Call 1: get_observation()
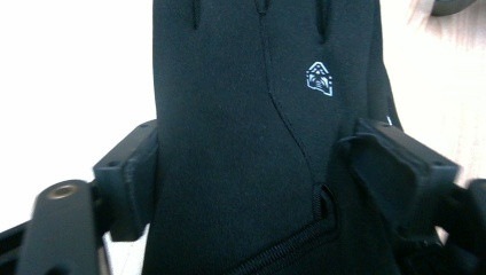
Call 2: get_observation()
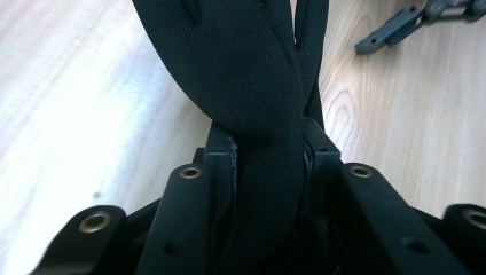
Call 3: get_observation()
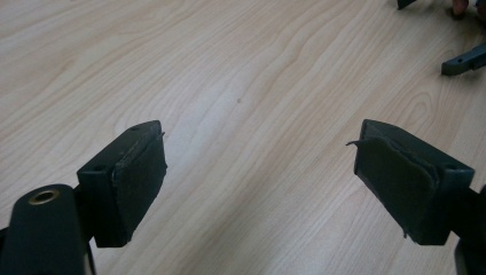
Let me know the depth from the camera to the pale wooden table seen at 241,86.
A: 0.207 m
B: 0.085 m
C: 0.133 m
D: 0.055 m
A
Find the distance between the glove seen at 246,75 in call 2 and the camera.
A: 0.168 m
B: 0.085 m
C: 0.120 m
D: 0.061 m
B
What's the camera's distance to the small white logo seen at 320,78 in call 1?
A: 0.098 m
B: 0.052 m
A
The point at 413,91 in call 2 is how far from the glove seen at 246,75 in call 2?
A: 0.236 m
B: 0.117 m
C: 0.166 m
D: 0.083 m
C
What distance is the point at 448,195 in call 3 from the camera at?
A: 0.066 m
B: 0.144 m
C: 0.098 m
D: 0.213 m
A
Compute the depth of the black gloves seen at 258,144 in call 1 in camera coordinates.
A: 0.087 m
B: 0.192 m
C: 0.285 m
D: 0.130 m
A
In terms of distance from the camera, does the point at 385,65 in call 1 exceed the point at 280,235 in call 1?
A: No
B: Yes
B
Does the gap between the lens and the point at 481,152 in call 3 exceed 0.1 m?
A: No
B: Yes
B
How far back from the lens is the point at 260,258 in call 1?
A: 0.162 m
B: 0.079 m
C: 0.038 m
B
